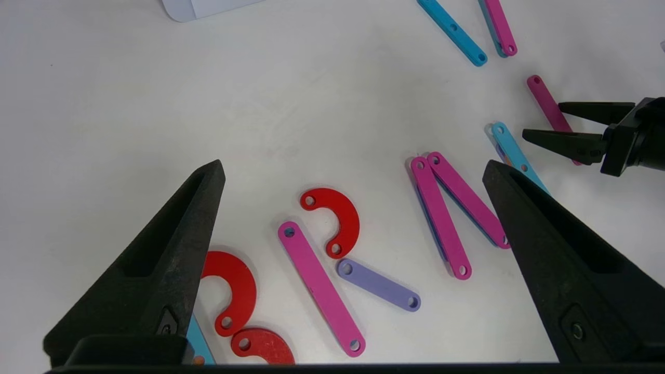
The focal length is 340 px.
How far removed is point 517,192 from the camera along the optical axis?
0.102m

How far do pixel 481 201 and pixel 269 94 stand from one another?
0.798 feet

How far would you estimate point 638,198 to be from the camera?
0.418m

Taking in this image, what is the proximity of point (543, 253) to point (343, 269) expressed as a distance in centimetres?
22.9

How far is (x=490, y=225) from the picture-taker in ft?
1.128

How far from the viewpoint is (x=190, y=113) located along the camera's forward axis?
311mm

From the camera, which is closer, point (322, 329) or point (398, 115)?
point (322, 329)

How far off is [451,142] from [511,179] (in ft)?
0.917

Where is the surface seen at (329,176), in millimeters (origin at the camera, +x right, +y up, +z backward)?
(1, 7, -328)

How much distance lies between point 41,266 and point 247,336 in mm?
166

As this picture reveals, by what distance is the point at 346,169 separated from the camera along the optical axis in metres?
0.334

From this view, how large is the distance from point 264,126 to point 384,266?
0.177 metres

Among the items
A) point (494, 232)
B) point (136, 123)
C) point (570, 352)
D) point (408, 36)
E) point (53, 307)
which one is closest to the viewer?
point (570, 352)

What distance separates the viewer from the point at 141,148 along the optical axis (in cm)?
29.3

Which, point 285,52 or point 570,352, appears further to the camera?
point 285,52

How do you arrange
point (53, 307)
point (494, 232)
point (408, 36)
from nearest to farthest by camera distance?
point (53, 307) → point (494, 232) → point (408, 36)

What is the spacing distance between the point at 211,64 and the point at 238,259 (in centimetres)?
19.1

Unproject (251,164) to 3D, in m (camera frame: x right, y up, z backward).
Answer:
(-0.073, 0.018, -0.313)

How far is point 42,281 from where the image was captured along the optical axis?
0.252 metres

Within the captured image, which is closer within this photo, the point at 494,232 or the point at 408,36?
the point at 494,232

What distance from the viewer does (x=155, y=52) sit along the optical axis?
318 mm

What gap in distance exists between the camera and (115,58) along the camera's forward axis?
0.308 meters

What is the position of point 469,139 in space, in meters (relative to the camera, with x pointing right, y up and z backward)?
(0.159, 0.051, -0.379)
